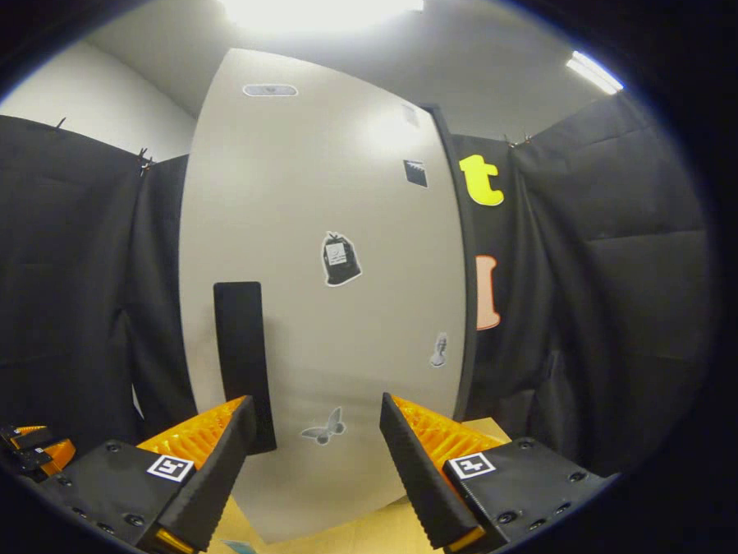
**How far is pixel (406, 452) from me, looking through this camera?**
approximately 9.3 cm

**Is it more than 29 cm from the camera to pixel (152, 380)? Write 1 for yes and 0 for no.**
1

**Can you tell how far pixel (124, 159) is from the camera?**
approximately 68.7 cm

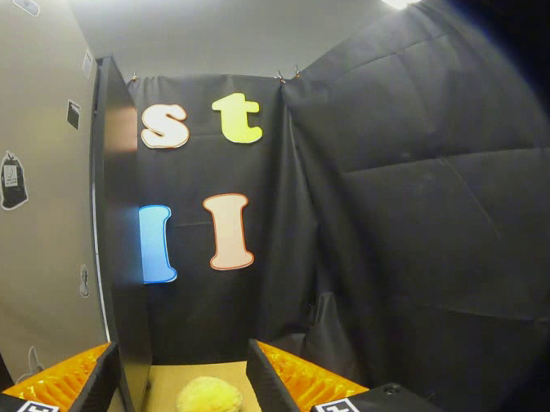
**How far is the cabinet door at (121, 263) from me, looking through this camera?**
approximately 37.8 cm

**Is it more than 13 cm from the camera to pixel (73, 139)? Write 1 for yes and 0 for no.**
1

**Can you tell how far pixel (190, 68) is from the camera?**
approximately 107.0 cm

